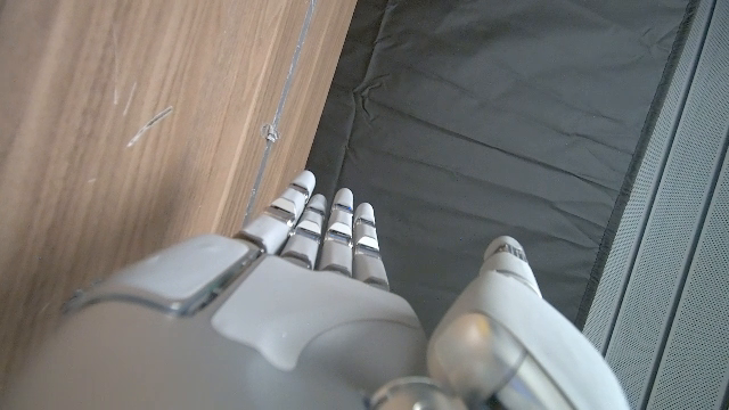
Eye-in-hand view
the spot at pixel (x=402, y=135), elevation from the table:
20.4 cm
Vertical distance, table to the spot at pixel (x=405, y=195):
25.7 cm
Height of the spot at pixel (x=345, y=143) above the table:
7.6 cm
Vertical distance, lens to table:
13.4 cm
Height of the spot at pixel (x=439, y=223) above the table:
36.5 cm
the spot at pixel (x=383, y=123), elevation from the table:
14.8 cm
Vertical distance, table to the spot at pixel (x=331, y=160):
5.6 cm
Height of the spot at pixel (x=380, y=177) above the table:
18.2 cm
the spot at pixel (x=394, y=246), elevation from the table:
27.0 cm
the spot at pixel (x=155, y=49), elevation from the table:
0.0 cm
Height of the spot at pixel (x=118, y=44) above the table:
0.0 cm
